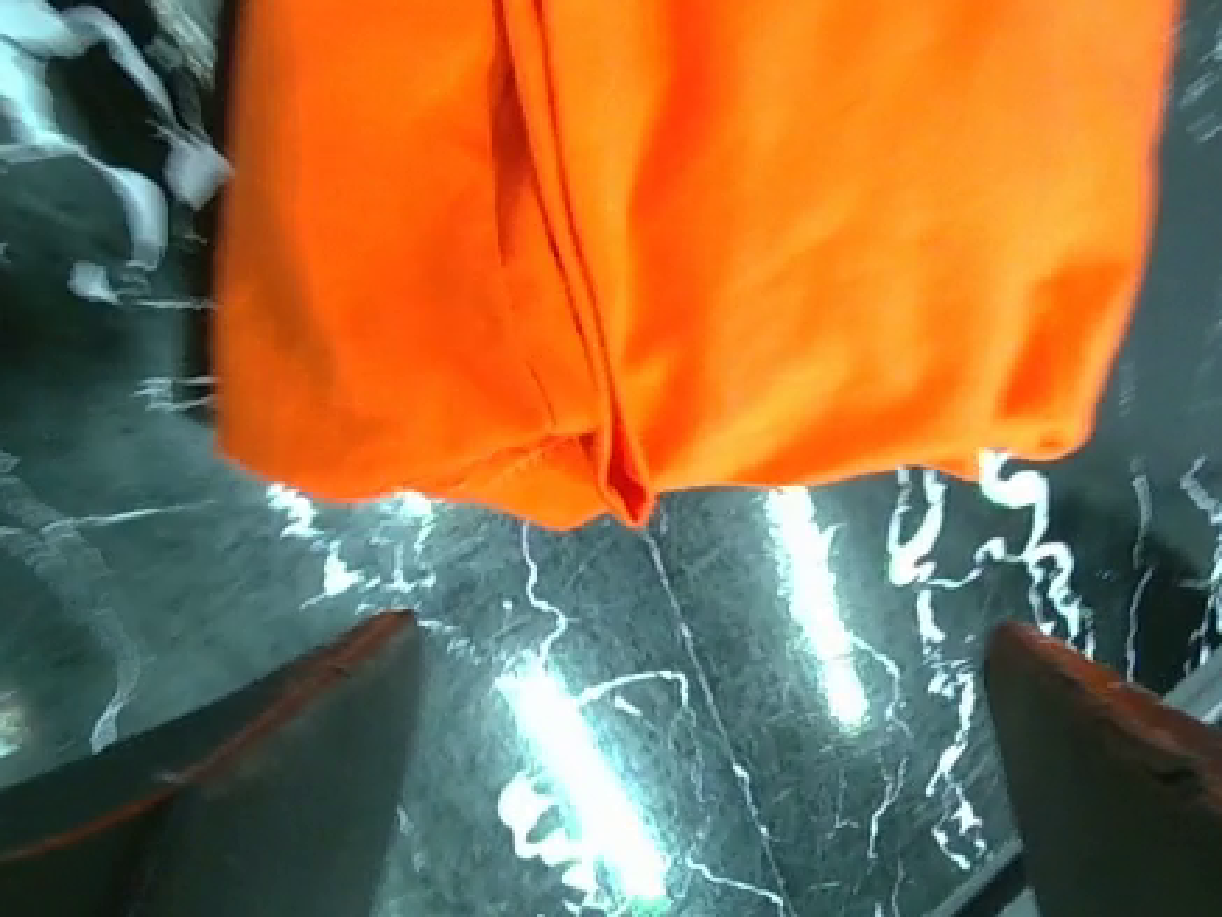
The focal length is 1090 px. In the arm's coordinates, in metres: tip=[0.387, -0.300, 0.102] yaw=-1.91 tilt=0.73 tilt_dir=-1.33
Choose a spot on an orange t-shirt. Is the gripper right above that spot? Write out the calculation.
Orange t-shirt: at (680, 155)
Spot straight below the gripper: (493, 469)
Gap right in the image: about 0.045 m
Gap up in the image: about 0.050 m
Image right, in the arm's axes = (cos(yaw), sin(yaw)) = (cos(-1.91), sin(-1.91)) = (-0.333, -0.943)
Image up, in the arm's axes = (-sin(yaw), cos(yaw)) = (0.943, -0.333)
Move = gap right * image right + gap up * image up = 0.045 * (-0.333, -0.943) + 0.050 * (0.943, -0.333) = (0.032, -0.059) m
Target = tip + move = (0.387, -0.300) + (0.032, -0.059) = (0.419, -0.359) m
Length of the move = sqrt(0.032^2 + (-0.059)^2) = 0.067 m
Lined up (within 0.02 m)? 0.067 >= 0.02, so no
